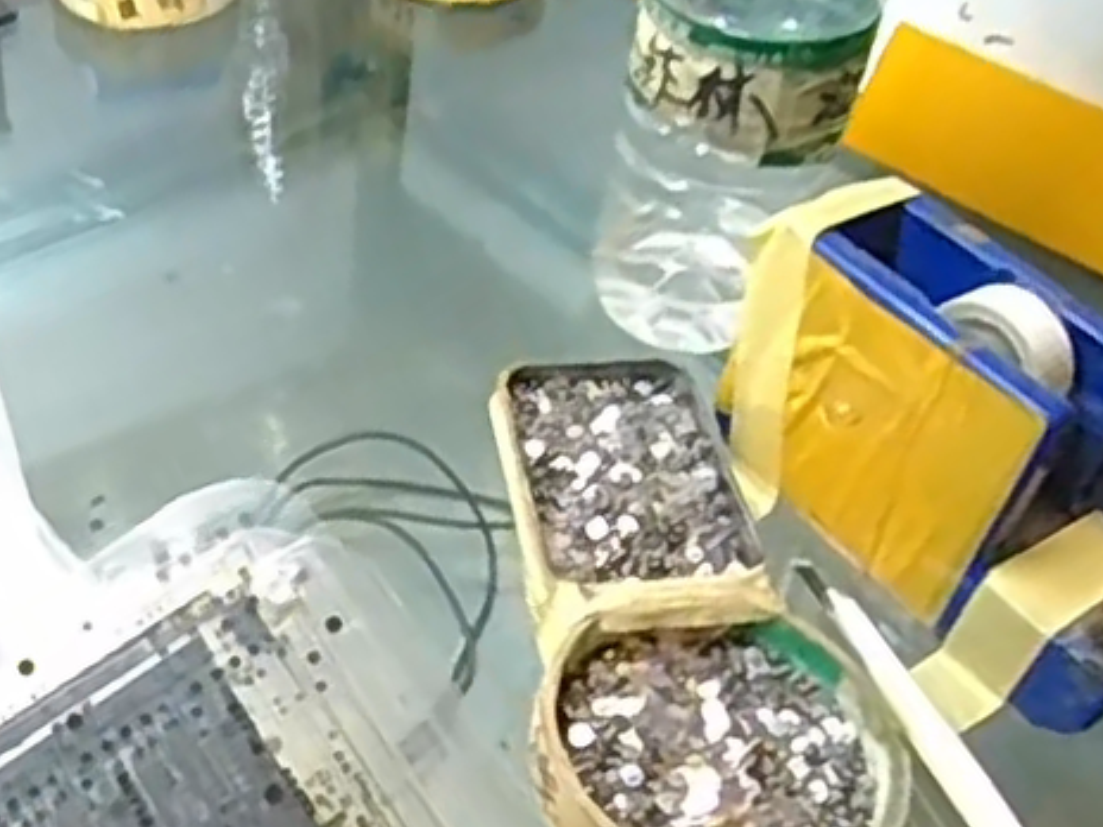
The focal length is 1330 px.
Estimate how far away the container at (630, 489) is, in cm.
36.9
